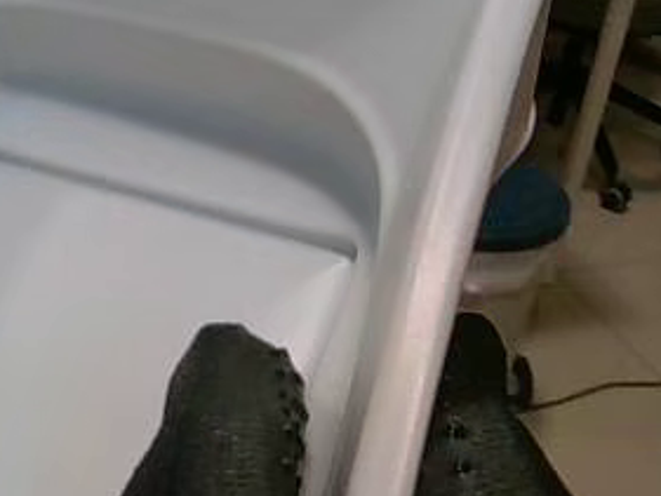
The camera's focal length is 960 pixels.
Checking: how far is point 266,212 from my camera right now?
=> 13.3 centimeters.
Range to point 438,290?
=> 8.0 centimeters.
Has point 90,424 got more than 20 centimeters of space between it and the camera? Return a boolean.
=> false
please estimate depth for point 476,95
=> 9.5 centimeters or so.
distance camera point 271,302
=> Close to 12.7 centimeters.
